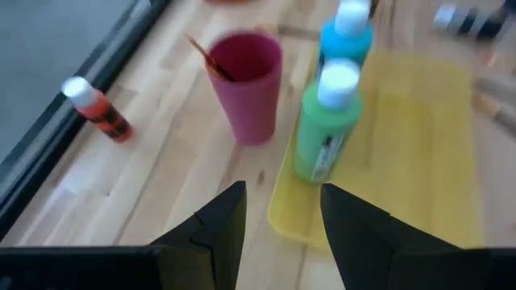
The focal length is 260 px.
Query: Stitching this image onto the right end of a panorama, would the yellow tray near 403,161 sit nearer the stitch line than the far edge?
Result: no
Query: Which side of the photo is the light blue bottle near 345,40 on, right or left?
Result: right
Query: Sorting the image centre and the red bottle near 96,109 by x descending, which comes first, the object or the centre?
Result: the centre
Query: If the rule is 'grab the red bottle near 96,109 unless it is farther from the camera than the green bottle near 327,128', should the red bottle near 96,109 be grabbed?
Result: no
Query: To switch this shot from landscape to portrait, suppose you rotate it a quarter turn to the left, counterclockwise. Would the light blue bottle near 345,40 then sit below or above the red bottle near 96,109?
Result: above
